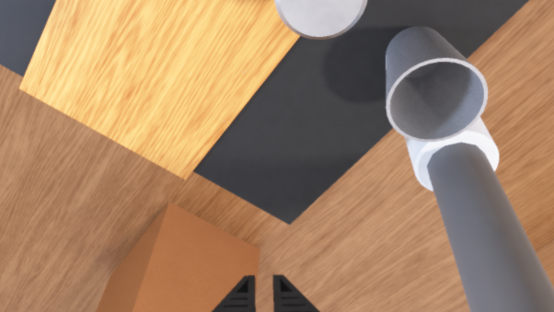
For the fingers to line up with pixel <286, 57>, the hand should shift 3 centimetres right.
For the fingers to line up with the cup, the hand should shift 17 centimetres right.
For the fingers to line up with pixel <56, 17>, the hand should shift 21 centimetres left.
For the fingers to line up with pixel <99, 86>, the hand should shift 18 centimetres left.
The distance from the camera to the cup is 48 centimetres.
